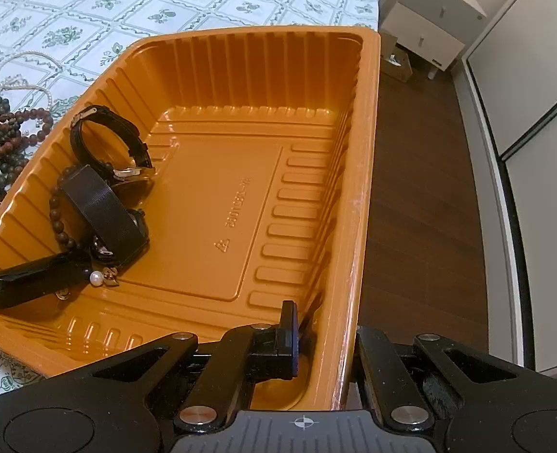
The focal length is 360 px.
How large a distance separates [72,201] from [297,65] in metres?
0.189

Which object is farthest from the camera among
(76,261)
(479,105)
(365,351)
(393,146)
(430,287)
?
(479,105)

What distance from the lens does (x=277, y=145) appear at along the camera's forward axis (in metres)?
0.259

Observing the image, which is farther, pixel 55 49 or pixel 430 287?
pixel 430 287

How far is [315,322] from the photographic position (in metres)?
0.115

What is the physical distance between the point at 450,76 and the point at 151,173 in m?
2.048

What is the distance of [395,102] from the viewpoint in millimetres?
1440

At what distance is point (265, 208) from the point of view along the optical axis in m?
0.226

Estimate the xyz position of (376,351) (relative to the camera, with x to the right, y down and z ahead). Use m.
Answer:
(0.024, 0.031, 0.082)

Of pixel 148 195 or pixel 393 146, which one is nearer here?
pixel 148 195

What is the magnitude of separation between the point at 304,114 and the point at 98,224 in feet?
0.578

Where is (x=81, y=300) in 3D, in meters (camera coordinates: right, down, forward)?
(-0.125, 0.046, 0.200)

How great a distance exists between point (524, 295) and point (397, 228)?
47.9 cm

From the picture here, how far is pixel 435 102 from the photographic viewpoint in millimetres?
1570

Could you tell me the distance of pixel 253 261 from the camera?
20.4 centimetres

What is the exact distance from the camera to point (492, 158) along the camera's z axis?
4.143 feet

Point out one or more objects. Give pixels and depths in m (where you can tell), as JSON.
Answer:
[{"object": "pearl charm", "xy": [98, 278], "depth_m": 0.202}, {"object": "black tube", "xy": [29, 282], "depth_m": 0.168}, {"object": "white nightstand", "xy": [435, 21], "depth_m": 1.379}, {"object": "pearl strand", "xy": [24, 84]}, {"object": "dark bead bracelet", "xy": [58, 219]}, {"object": "wooden floor", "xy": [420, 180], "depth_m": 1.241}]

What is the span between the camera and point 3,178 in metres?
0.211
